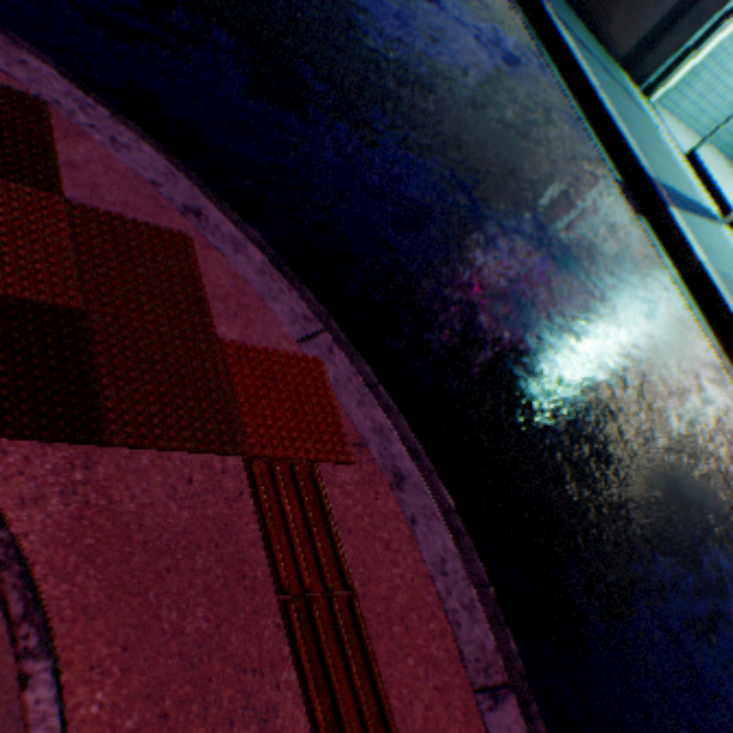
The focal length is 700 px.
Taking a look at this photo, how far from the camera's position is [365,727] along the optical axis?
1.97 metres

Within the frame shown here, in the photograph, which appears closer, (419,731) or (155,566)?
(155,566)

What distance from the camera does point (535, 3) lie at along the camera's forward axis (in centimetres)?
1032

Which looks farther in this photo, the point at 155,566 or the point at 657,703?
the point at 657,703

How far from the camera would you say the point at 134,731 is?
1.55m

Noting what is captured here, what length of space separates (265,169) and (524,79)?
5.46m

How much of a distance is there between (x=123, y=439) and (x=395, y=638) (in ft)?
3.67

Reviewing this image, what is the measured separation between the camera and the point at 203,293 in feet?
8.77

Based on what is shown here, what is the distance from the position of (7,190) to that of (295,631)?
5.66 ft

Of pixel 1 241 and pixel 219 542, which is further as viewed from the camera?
pixel 1 241

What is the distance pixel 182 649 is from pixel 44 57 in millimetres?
2743

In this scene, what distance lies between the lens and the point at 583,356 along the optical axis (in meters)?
5.25

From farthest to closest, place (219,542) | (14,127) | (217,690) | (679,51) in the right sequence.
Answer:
(679,51), (14,127), (219,542), (217,690)

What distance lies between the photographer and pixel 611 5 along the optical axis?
454 inches

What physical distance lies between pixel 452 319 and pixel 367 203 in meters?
0.87

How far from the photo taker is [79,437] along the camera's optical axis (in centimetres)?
195

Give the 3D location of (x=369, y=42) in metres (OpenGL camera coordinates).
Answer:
(-0.03, 2.47, -6.03)

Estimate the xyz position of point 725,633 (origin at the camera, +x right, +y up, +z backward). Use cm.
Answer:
(215, -165, -426)

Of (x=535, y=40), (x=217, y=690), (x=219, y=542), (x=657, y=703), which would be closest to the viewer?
(x=217, y=690)

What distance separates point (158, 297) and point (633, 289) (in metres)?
5.38

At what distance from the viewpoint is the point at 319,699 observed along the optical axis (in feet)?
6.36

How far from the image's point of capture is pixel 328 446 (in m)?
2.62

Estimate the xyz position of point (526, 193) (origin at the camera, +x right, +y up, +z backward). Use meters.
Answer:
(1.31, 1.40, -6.44)
